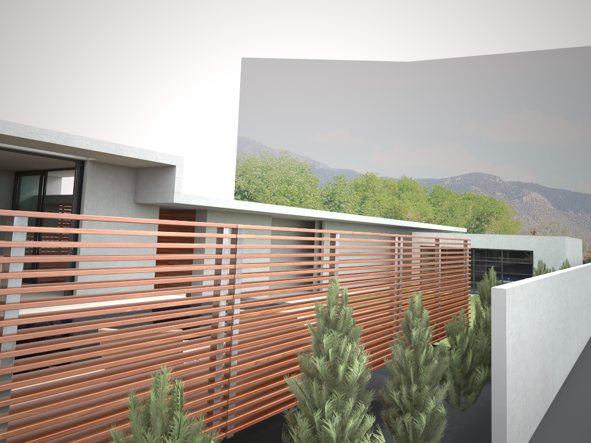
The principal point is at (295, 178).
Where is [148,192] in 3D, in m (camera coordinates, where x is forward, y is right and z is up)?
(13.04, -3.76, -0.35)

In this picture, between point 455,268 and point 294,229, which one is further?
point 455,268

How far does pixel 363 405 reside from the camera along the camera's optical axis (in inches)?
158

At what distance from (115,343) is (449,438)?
19.3 feet

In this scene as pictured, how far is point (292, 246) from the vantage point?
508 cm

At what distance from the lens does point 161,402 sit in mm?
2721

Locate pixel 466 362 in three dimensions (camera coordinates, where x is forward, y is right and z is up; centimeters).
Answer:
(705, 236, -254)

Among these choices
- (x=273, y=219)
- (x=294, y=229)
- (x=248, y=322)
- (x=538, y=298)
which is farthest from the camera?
(x=273, y=219)

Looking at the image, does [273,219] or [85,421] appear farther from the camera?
[273,219]

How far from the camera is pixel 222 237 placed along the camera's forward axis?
423 centimetres

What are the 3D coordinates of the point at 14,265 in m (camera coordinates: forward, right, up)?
(2.86, -1.58, -0.49)

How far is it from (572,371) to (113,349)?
11.8 metres

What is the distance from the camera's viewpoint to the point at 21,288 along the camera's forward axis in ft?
9.35

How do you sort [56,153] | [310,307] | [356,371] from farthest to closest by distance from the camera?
1. [56,153]
2. [310,307]
3. [356,371]

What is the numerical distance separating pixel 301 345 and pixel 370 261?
166 cm

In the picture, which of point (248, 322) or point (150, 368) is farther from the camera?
point (248, 322)

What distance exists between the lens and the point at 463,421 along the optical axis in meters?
8.14

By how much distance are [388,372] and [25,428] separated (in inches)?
364

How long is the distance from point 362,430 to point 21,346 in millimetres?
2671

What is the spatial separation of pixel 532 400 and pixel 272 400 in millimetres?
4991

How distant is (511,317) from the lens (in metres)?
6.69

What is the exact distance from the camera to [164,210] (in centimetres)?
1711

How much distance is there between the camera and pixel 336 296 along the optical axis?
420cm
